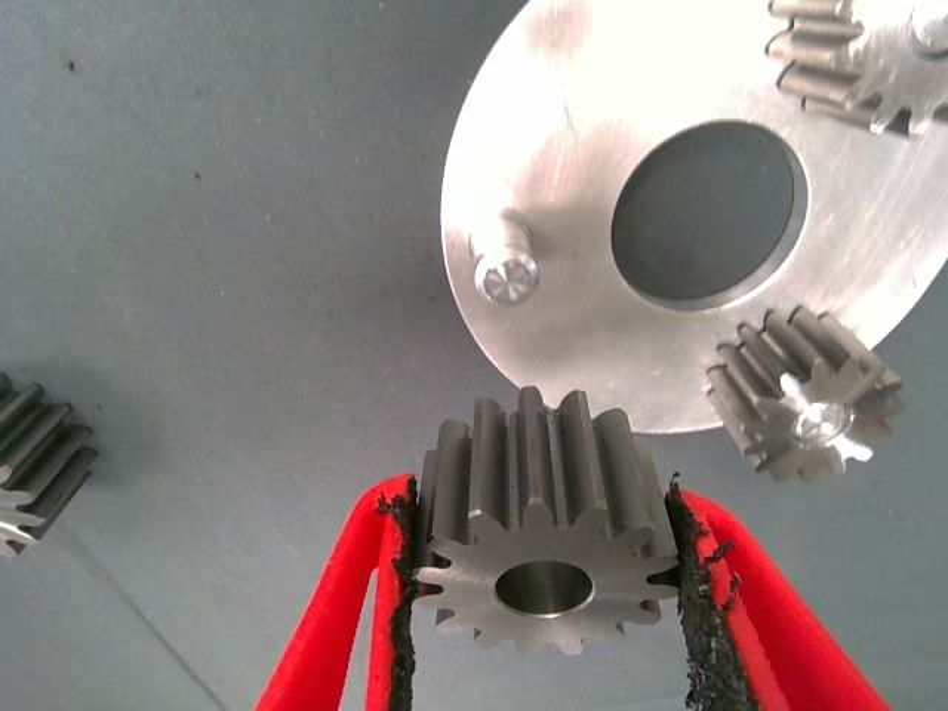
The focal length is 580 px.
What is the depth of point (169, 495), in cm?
20.3
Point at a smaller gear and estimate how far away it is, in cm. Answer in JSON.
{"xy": [805, 399], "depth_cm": 14.7}
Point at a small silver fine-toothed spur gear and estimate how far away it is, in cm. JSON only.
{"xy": [544, 541], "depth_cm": 8.1}
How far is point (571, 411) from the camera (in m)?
0.092
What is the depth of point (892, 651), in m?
0.279
